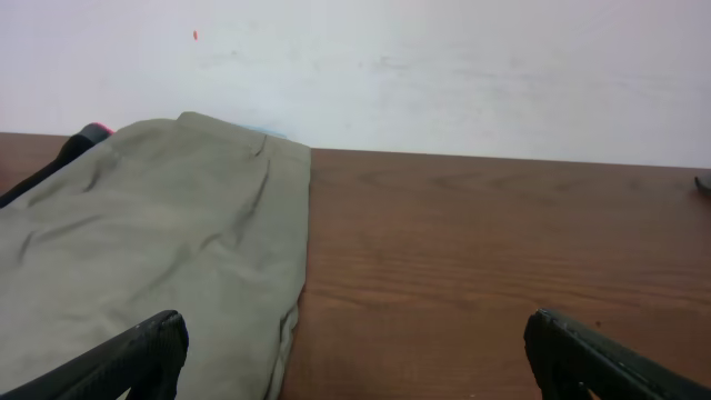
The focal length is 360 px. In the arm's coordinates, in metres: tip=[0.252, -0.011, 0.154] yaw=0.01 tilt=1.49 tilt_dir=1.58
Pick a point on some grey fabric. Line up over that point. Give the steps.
Grey fabric: pixel (161, 228)
Going straight down, the gripper lands: below the image
Error right in the image ≈ -0.163 m
Error up in the image ≈ 0.194 m
Image right, in the arm's axes = (cos(yaw), sin(yaw)) = (cos(0.01), sin(0.01)) = (1.000, 0.010)
Image up, in the arm's axes = (-sin(yaw), cos(yaw)) = (-0.010, 1.000)
Move = error right × image right + error up × image up = -0.163 × (1.000, 0.010) + 0.194 × (-0.010, 1.000) = (-0.165, 0.192) m
Goal = tip + move = (0.252, -0.011) + (-0.165, 0.192) = (0.087, 0.181) m
Length of the move = √((-0.165)² + 0.192²) = 0.253 m
Lined up already (within 0.02 m)? 0.253 ≥ 0.02, so no
